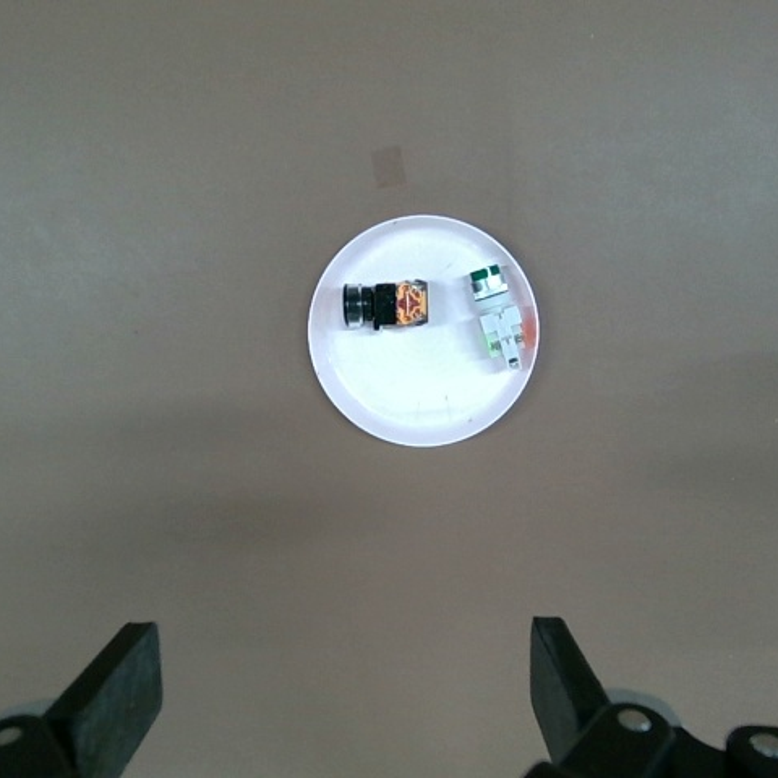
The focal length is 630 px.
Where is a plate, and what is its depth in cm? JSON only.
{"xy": [401, 414], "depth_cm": 52.4}
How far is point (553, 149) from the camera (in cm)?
48.8
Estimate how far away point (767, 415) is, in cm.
50.9
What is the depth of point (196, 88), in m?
0.495
